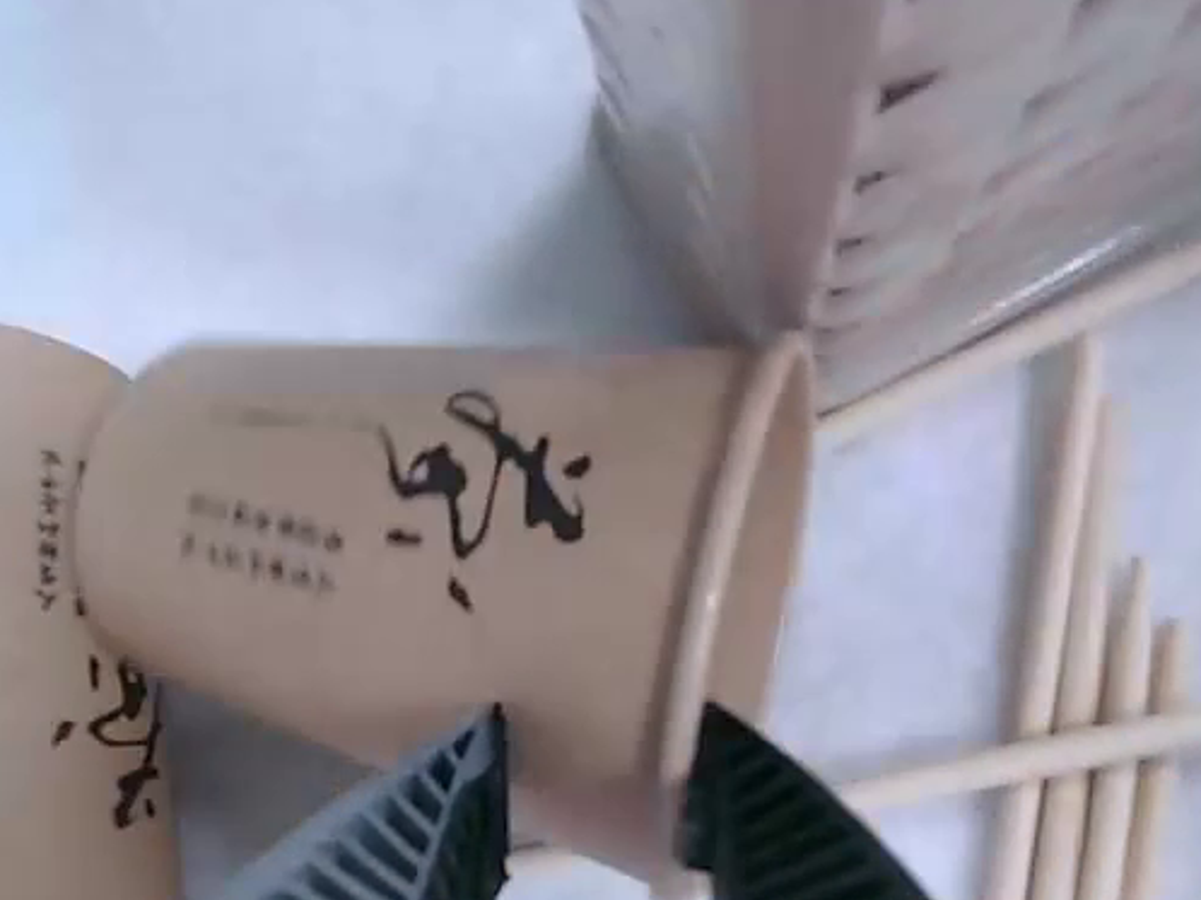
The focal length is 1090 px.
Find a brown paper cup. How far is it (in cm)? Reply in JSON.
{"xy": [360, 541], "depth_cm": 12.8}
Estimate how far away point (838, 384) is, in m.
0.159
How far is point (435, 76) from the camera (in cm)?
18.2
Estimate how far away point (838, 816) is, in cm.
10.6
